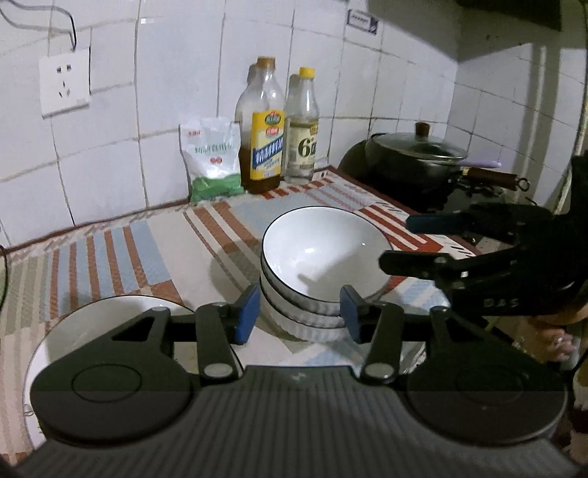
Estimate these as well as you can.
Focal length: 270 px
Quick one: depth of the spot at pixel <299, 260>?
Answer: about 28.3 cm
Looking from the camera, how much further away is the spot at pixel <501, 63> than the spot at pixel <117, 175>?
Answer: about 34.4 cm
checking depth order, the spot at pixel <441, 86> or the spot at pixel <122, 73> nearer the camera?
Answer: the spot at pixel <122, 73>
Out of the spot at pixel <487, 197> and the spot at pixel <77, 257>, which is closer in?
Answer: the spot at pixel <77, 257>
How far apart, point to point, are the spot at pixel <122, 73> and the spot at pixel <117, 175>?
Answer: about 17.5 cm
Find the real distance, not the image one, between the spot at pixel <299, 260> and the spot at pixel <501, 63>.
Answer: about 120.0 cm
